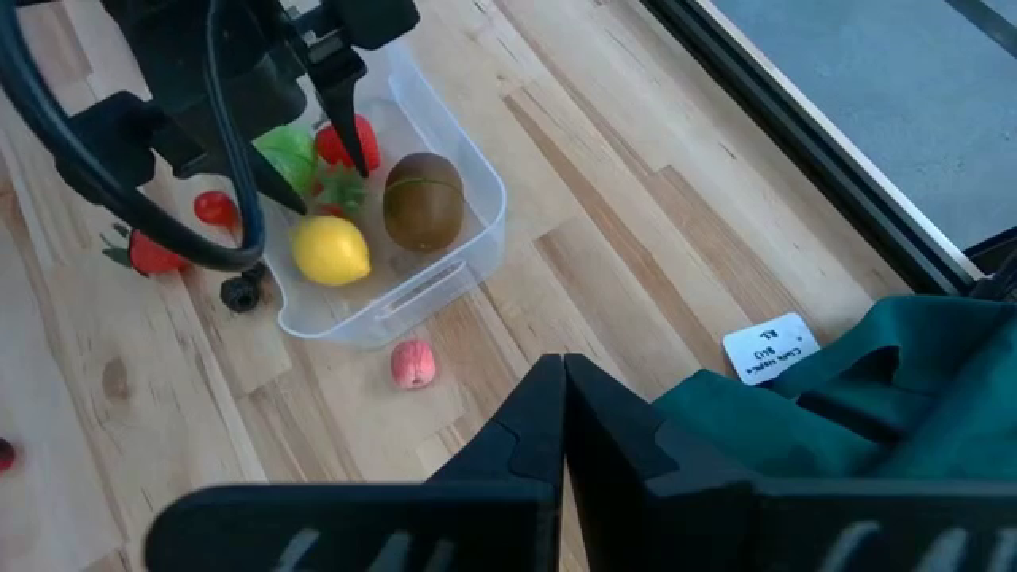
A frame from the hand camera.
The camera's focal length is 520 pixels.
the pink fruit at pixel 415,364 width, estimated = 2.8 cm
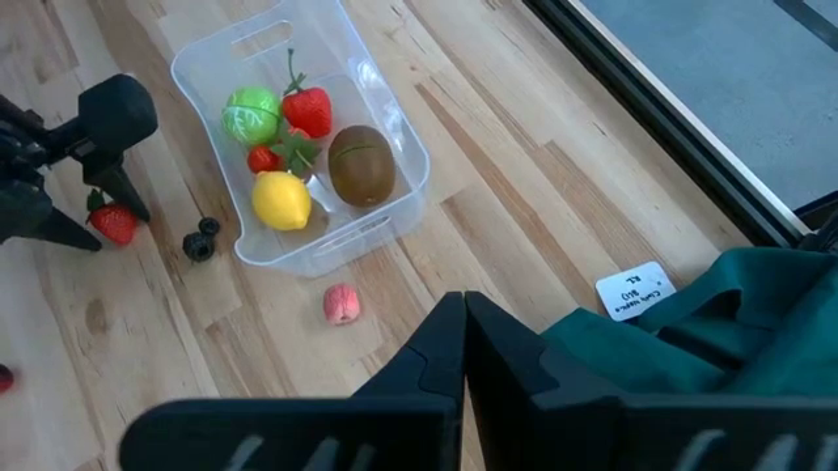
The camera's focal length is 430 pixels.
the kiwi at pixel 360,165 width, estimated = 5.4 cm
